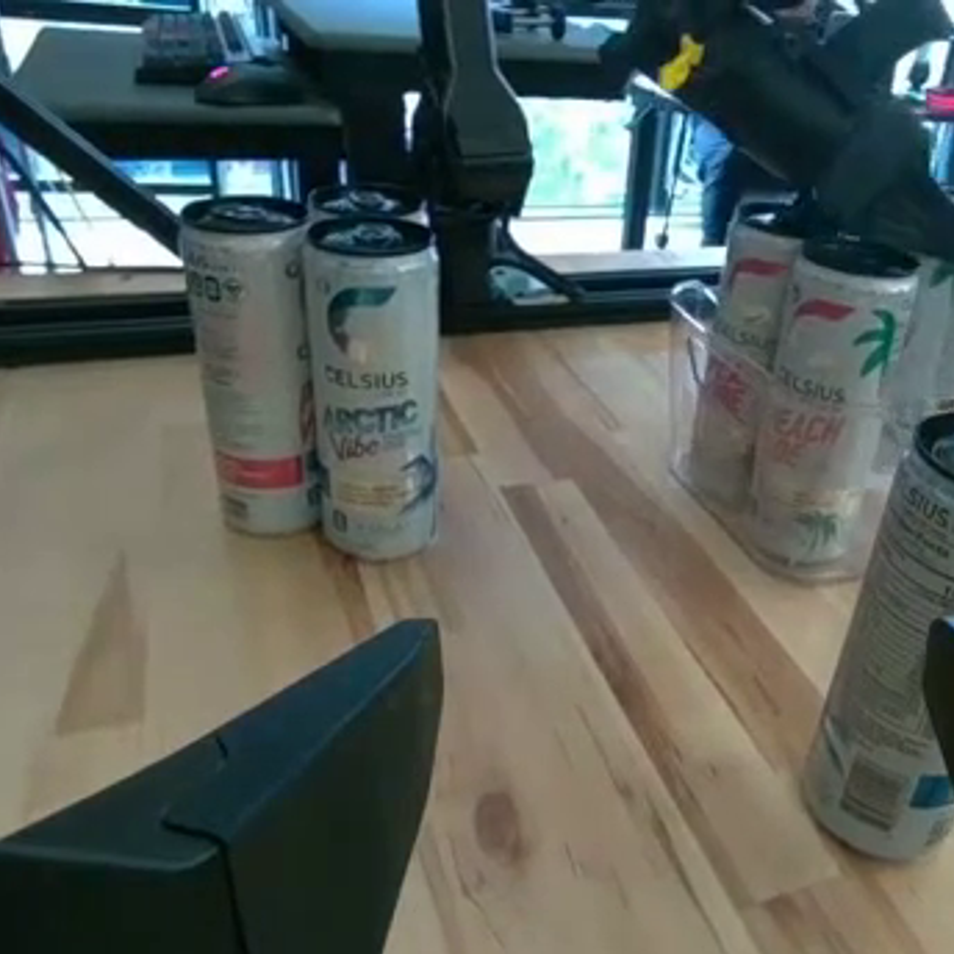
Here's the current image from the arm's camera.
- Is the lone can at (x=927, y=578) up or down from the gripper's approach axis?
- Down.
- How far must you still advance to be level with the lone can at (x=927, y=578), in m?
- 0.143 metres.
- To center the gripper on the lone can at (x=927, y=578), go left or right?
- Right.
